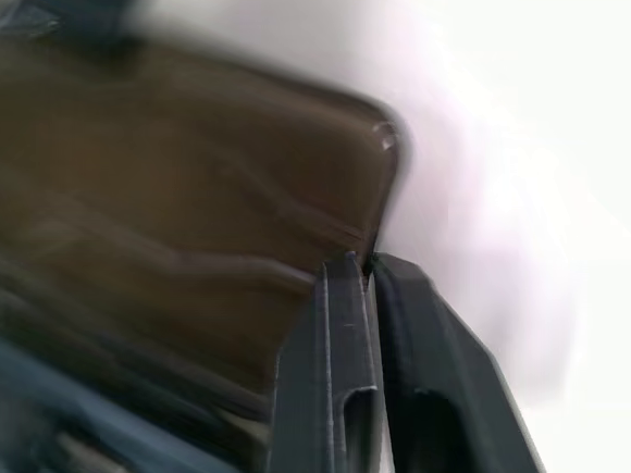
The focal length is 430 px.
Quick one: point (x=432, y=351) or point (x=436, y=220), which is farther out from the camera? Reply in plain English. point (x=436, y=220)
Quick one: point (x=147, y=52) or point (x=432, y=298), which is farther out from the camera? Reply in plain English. point (x=147, y=52)
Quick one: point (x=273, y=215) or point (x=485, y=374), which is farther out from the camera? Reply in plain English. point (x=273, y=215)
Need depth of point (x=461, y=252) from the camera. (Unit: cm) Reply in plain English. Estimated at 10.7 cm.
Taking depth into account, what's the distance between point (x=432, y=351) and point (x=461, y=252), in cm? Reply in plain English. 4.8 cm or so.
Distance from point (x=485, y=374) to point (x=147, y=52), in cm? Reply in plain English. ~10.2 cm
